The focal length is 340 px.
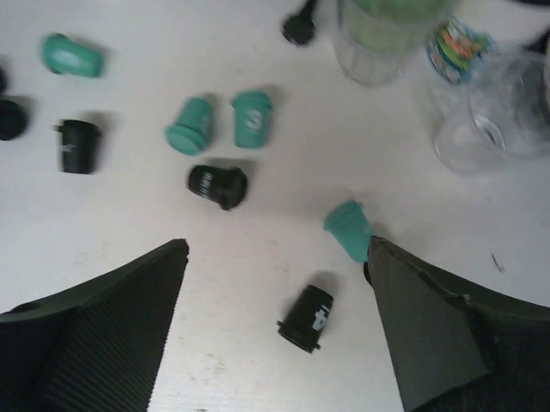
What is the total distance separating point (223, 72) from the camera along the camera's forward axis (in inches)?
12.44

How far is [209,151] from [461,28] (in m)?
0.220

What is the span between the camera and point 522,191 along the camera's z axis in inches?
10.98

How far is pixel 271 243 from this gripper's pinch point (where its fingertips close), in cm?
13.6

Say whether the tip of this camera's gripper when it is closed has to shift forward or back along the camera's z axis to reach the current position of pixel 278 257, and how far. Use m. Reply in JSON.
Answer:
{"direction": "forward", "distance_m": 0.133}

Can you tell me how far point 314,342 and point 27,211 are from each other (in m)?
0.275

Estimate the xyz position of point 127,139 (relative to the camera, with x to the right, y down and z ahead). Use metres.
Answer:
(-0.138, -0.063, 0.309)

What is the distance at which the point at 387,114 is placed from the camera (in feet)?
0.980

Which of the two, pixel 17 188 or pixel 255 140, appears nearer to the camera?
pixel 255 140

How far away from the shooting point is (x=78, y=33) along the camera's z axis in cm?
33.3

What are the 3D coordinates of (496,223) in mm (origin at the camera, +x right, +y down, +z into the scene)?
(180, 13, 276)

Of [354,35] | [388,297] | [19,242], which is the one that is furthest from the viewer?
[19,242]

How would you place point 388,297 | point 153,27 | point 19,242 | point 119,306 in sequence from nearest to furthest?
point 119,306
point 388,297
point 19,242
point 153,27

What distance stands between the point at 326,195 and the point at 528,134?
16.3cm

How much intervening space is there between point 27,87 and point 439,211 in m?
0.400

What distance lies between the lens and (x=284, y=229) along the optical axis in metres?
0.286

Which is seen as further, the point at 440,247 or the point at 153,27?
the point at 153,27

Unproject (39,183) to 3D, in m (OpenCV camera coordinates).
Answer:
(-0.218, -0.023, 0.306)

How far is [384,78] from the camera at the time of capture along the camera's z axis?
0.291 m

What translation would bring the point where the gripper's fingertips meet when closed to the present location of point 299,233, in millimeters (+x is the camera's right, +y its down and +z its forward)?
(24, 4, 135)

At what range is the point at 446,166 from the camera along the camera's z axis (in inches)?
11.22

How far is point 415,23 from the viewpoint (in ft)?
0.716

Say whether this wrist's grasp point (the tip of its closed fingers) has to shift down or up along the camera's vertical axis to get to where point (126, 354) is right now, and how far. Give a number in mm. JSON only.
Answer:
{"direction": "down", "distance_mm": 23}

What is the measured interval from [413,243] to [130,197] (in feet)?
0.810

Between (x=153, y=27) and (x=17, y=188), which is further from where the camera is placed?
(x=153, y=27)

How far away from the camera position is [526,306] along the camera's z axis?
75 millimetres

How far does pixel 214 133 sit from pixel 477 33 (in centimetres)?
21.9
